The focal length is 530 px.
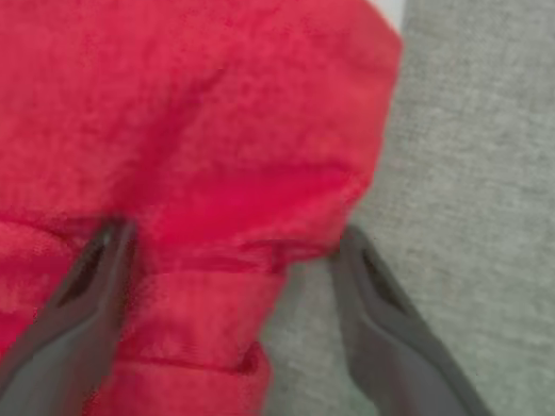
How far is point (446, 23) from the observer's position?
0.113m

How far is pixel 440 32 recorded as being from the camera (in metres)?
0.113

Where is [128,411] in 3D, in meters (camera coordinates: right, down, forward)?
(-0.026, 0.035, 0.087)

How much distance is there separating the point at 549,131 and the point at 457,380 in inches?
2.30

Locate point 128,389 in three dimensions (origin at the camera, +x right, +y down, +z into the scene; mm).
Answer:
(-26, 32, 88)

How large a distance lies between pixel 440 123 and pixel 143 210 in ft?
0.202

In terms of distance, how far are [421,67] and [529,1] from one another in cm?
2.9

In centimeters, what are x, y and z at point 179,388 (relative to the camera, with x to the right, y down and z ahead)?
(-1.7, 3.1, 8.7)

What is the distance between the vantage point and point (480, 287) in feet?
0.322

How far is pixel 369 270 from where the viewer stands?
0.306ft

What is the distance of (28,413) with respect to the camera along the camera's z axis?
2.52 inches

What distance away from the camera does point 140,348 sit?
9.2cm

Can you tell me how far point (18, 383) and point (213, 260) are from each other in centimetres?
3.9

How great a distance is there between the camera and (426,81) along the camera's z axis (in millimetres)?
110

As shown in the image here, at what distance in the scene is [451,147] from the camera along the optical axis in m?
0.106

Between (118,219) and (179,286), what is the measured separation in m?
0.018

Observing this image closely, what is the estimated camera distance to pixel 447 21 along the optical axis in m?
0.114
